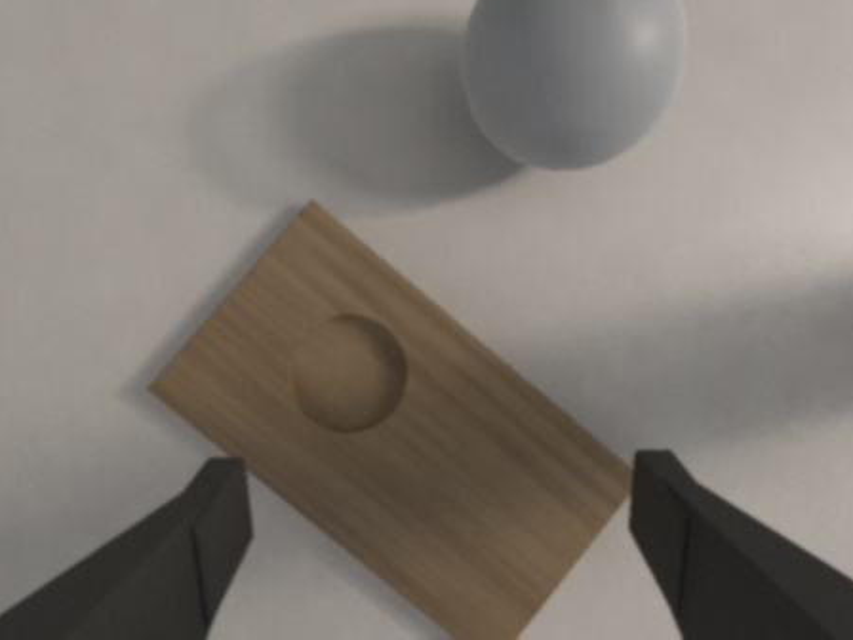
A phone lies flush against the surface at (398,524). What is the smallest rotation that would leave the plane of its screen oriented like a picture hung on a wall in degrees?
90
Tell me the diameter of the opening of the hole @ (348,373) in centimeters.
4.1
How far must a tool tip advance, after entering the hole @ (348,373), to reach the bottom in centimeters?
0.6
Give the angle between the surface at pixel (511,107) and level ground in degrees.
64
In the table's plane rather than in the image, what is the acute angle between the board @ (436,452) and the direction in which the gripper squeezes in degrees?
41
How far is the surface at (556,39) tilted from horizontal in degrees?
26
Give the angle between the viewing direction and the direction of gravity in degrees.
3
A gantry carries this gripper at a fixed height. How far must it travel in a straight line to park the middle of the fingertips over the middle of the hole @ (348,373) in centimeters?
2.9
